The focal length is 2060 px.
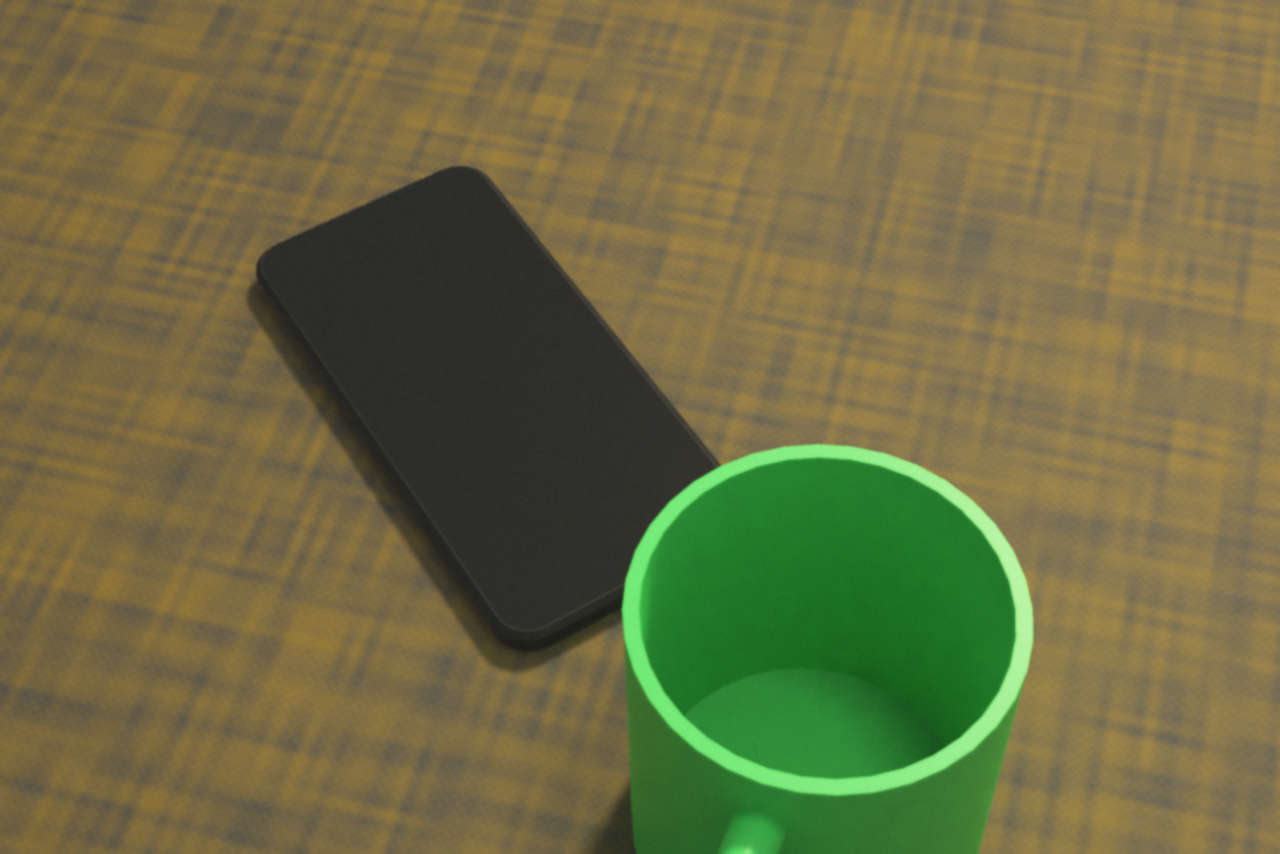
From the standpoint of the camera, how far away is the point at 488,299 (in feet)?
1.748

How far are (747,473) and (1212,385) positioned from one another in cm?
17.3

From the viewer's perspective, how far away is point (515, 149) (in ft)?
1.892

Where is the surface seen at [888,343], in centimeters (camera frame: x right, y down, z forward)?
(6.4, -2.2, 53.2)

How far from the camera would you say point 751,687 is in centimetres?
46.8

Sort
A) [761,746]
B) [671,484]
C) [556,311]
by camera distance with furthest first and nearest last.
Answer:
[556,311] > [671,484] > [761,746]

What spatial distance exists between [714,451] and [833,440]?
0.030 meters

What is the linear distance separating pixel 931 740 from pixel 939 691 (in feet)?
0.056

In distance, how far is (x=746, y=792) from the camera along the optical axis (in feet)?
1.207

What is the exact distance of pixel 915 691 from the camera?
0.457 meters

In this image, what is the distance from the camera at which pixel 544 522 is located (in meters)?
0.491

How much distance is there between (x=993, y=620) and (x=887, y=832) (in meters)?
0.051

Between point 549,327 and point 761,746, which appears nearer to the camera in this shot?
point 761,746

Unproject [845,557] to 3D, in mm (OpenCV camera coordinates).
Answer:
(43, 27, 432)

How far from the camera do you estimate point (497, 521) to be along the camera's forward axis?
1.611 feet

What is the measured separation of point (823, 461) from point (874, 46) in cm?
22.9

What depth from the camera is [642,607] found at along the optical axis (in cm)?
39.5

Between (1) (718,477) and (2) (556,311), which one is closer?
(1) (718,477)

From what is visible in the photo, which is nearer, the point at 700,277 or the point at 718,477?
the point at 718,477

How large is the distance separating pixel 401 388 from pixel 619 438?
0.057m

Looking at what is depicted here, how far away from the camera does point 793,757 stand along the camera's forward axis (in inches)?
17.99

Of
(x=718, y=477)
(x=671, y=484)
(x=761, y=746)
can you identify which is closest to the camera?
(x=718, y=477)

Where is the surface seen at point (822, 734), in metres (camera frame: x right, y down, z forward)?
(0.041, 0.069, 0.460)
